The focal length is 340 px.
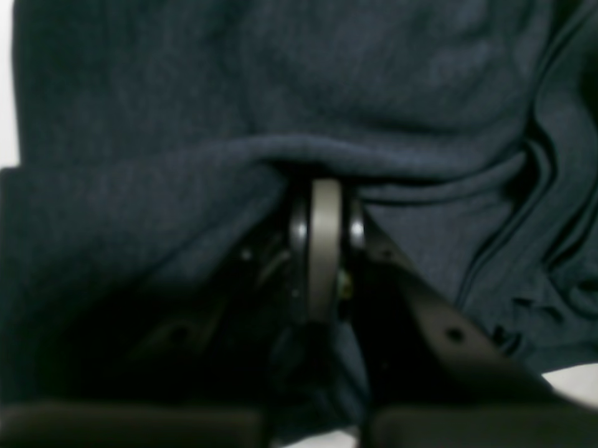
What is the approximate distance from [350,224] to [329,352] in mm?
46

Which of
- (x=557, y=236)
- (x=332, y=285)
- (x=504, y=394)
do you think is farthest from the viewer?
(x=557, y=236)

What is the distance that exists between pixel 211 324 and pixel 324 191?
49 mm

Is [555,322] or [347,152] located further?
[555,322]

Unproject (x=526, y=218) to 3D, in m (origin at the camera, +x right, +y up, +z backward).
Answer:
(0.087, 0.002, -0.125)

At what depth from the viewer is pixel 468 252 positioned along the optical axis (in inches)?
5.03

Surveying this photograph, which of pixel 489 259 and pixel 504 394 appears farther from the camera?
pixel 489 259

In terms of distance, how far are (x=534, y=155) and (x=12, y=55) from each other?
15.9cm

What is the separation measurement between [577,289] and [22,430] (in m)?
0.187

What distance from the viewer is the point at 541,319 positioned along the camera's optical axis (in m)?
0.144

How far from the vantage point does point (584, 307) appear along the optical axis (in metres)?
0.142

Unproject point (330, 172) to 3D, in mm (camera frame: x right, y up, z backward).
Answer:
(10, 16, -105)

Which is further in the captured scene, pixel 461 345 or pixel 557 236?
pixel 557 236

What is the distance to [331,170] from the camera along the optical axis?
4.11 inches

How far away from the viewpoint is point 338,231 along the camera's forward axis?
9.3 cm

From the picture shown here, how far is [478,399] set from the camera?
0.049 m

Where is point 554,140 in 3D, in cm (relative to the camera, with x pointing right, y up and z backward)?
(9.3, 3.0, -11.7)

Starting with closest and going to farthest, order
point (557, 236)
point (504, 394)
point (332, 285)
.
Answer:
1. point (504, 394)
2. point (332, 285)
3. point (557, 236)

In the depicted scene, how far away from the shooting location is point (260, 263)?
0.276 ft

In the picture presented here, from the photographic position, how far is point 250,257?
86 mm

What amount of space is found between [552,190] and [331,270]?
94 mm

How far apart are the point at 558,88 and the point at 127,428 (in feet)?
0.512

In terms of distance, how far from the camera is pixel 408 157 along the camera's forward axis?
0.108 metres
